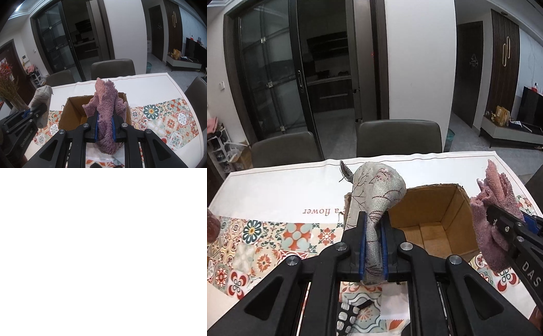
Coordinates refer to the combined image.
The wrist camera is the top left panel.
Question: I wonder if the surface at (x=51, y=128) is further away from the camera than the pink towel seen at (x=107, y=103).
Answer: yes

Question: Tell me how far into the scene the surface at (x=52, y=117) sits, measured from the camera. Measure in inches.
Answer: 17.4 inches

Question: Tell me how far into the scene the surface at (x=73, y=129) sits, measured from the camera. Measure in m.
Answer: 0.303 metres

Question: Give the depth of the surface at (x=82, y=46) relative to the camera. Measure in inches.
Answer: 118.1 inches

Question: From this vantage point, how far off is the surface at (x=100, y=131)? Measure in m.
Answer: 0.084 metres

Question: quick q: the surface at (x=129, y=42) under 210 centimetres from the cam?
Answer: yes

